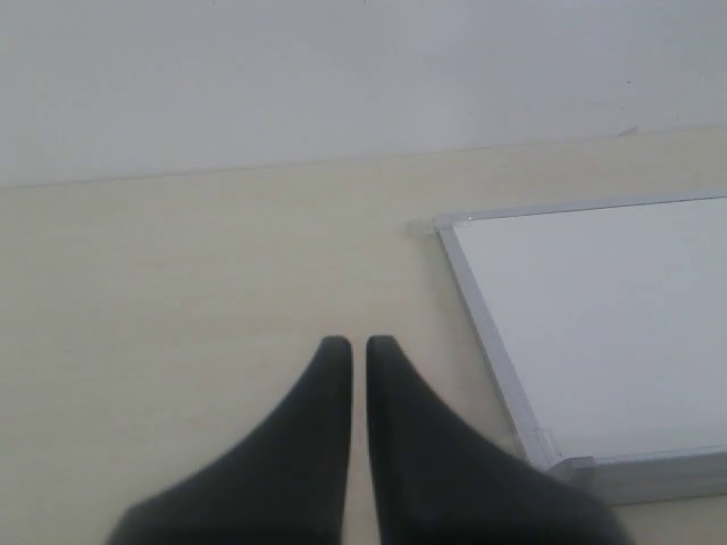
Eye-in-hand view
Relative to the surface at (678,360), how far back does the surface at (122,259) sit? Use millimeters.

122 millimetres.

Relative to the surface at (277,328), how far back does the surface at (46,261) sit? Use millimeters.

88 millimetres.

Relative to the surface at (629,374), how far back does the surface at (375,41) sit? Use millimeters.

217 millimetres.

